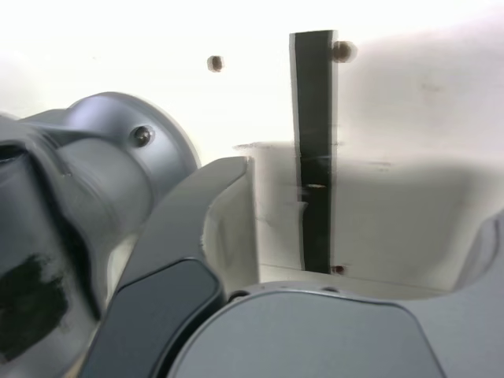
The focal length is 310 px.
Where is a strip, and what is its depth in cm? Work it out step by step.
Pixel: (313, 150)
Edges: (295, 151), (331, 151)
Size in the image = 331 - 295 = 36 px
Real size: about 2.0 cm
Distance from the camera = focal length * real size / size in the image = 310 * 2.0 / 36 = 17.2 cm
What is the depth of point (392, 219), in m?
0.176
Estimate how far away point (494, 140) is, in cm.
14.1
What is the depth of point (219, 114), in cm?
17.7
